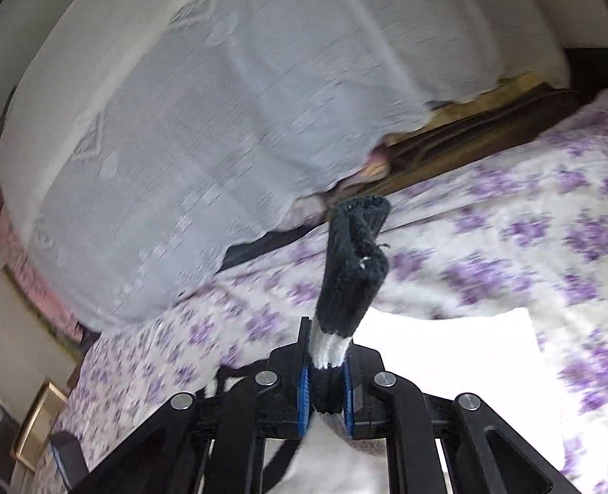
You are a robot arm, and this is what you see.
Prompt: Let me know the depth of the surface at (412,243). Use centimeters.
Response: 33.3 centimeters

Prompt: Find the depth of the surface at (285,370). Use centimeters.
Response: 8.4 centimeters

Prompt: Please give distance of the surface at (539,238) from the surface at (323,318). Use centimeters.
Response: 29.8 centimeters

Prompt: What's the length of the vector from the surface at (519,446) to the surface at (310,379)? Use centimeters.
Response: 7.2 centimeters

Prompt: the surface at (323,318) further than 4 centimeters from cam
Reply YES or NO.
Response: YES

